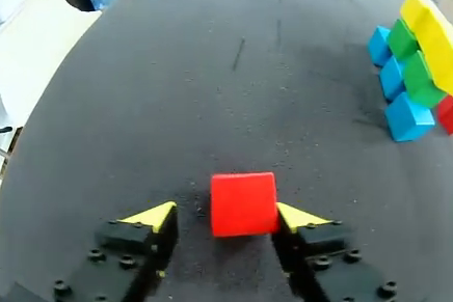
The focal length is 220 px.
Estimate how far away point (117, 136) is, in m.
0.145
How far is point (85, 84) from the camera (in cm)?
16.8
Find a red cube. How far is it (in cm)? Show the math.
Pixel: (244, 202)
Opposite edges: (210, 206), (277, 203)
Size in pixels = √((277 − 210)² + (206 − 203)²) = 67 px
Real size ≈ 3.2 cm
Depth = focal length × real size ÷ size in pixels = 220 × 3.2 ÷ 67 = 10.5 cm
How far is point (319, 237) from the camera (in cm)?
6.7
